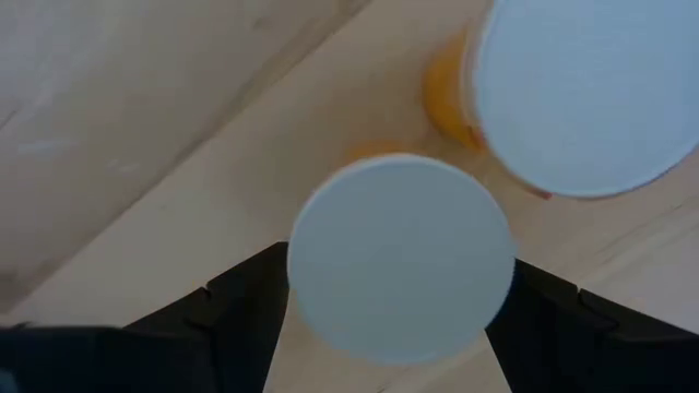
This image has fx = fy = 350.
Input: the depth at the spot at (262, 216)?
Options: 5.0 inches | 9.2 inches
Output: 5.0 inches
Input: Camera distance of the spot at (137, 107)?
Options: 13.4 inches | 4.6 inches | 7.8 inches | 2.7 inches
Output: 4.6 inches
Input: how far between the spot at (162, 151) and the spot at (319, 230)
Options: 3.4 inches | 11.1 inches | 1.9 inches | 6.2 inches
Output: 3.4 inches
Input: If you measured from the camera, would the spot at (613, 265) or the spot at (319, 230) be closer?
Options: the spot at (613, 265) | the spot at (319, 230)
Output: the spot at (319, 230)
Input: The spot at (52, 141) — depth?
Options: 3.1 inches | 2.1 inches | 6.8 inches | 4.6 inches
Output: 4.6 inches
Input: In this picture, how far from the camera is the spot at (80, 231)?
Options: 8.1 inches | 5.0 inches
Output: 5.0 inches
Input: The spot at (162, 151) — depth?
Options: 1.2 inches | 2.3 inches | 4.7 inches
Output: 4.7 inches
